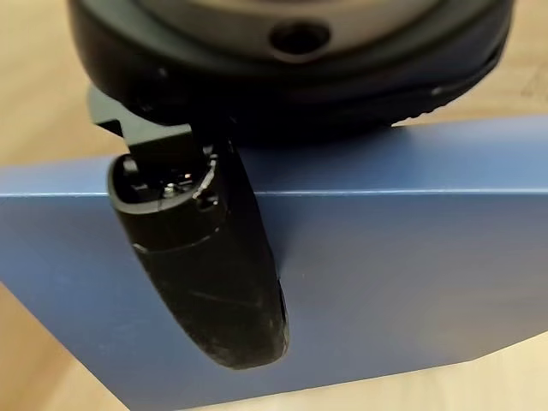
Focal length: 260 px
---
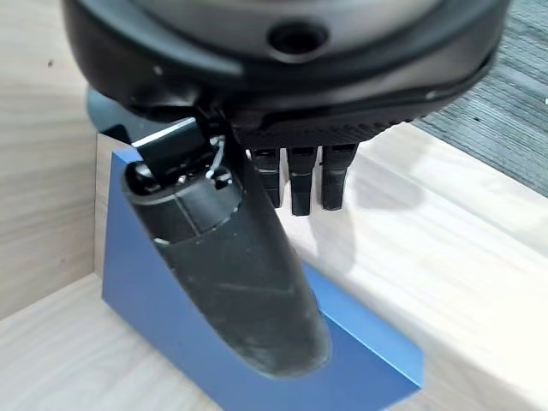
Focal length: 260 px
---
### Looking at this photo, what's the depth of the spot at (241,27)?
4 cm

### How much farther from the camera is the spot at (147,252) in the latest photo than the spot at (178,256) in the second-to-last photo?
20 cm

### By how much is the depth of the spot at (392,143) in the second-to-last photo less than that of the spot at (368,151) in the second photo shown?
8 cm

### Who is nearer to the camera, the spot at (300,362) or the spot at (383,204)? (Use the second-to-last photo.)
the spot at (383,204)

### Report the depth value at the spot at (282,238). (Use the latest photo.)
7 cm

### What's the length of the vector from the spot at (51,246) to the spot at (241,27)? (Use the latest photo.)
38 cm

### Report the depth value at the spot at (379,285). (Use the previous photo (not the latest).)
11 cm

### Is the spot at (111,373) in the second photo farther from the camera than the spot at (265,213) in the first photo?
yes

